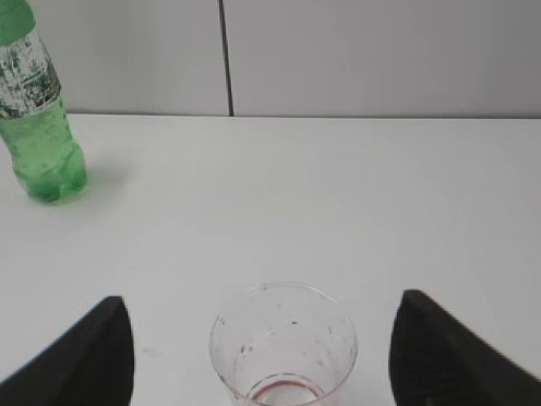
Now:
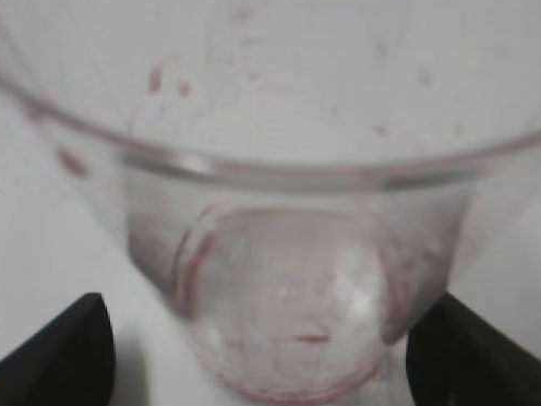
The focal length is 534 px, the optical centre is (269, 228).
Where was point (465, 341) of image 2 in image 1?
on the gripper
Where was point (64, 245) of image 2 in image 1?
[197, 399]
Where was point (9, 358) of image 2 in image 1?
on the gripper
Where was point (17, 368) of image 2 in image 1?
on the gripper
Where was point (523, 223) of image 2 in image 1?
[383, 396]
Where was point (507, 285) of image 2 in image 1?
out of view
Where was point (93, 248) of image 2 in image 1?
[208, 401]
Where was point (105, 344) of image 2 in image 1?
on the gripper
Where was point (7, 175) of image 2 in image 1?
[172, 367]
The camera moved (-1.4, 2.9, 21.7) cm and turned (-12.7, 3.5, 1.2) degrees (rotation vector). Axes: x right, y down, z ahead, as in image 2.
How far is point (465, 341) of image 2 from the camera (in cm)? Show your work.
Same point in image 1: it moves with the camera, so can't triangulate
Depth ≈ 9.8 cm
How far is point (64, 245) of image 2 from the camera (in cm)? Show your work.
Same point in image 1: (197, 399)
Lens distortion: small
With the camera's turn undone = (197, 399) rotated by (12.7, -3.5, -1.2) degrees = (170, 278)
Parallax in x = 170 - 64 = 106 px
Pixels from centre = 170 - 269 = -99 px
Depth = (focal length * move right - pixels from centre * move ahead) / parallax = (534 * (-1.4) - (-99) * 21.7) / 106 = (-747.6 - (-2148.3)) / 106 = 1400.7 / 106 = 13.2 cm
